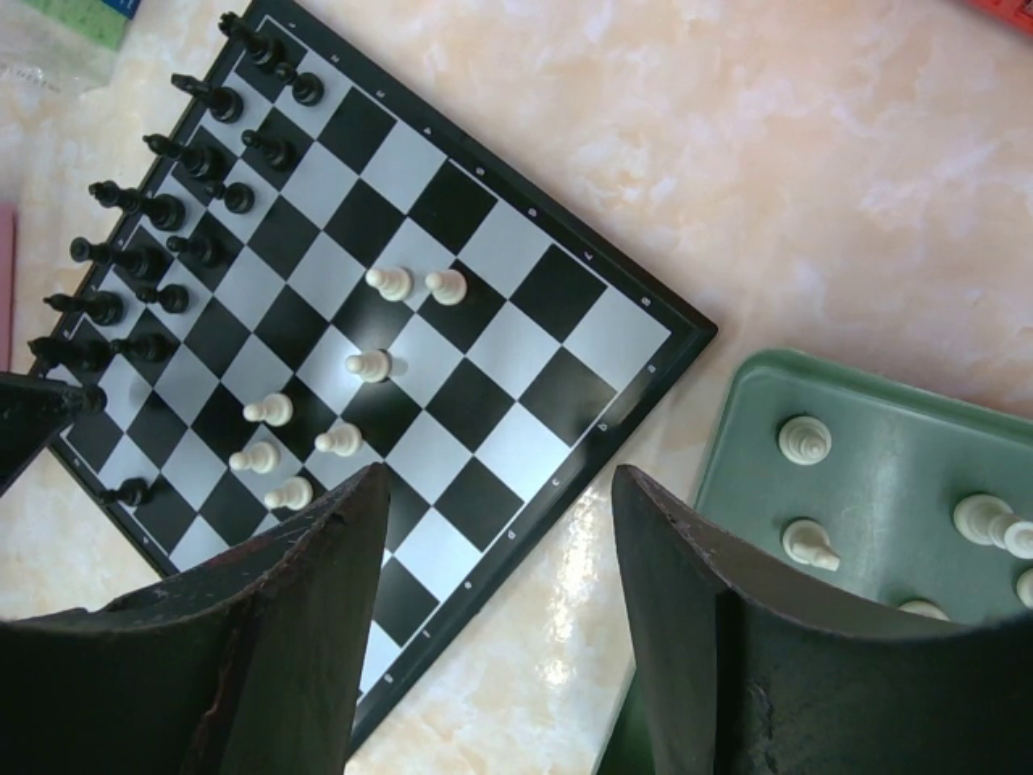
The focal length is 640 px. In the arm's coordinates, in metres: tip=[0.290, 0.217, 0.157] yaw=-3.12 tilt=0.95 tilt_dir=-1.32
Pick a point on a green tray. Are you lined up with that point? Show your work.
Green tray: pixel (880, 423)
Spot straight below the gripper: (593, 453)
Gap right in the picture ≈ 0.113 m
Gap up in the picture ≈ 0.014 m
Picture right, in the arm's axes = (cos(yaw), sin(yaw)) = (cos(-3.12), sin(-3.12)) = (-1.000, -0.022)
Picture up, in the arm's axes = (-sin(yaw), cos(yaw)) = (0.022, -1.000)
Move = gap right × picture right + gap up × picture up = 0.113 × (-1.000, -0.022) + 0.014 × (0.022, -1.000) = (-0.113, -0.016) m
Target = tip + move = (0.290, 0.217) + (-0.113, -0.016) = (0.177, 0.201) m
Distance to move = √((-0.113)² + (-0.016)²) = 0.114 m
Lined up (within 0.02 m)? 0.114 ≥ 0.02, so no
